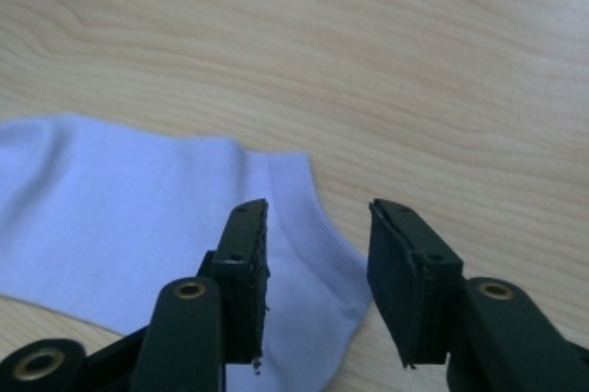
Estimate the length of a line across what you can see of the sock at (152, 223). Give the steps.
Physical size ≈ 8.4 cm
Edges: (105, 328), (190, 139)
Apparent size = √((190 - 105)² + (328 - 139)²) = 207 px
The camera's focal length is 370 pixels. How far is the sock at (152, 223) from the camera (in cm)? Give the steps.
Depth = focal length × physical size / apparent size = 370 × 8.4 / 207 = 15.0 cm
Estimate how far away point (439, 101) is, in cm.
17.4
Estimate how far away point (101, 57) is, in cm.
19.5
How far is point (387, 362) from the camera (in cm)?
12.2
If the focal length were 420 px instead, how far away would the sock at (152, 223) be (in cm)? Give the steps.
Depth = focal length × physical size / apparent size = 420 × 8.4 / 207 = 17.0 cm
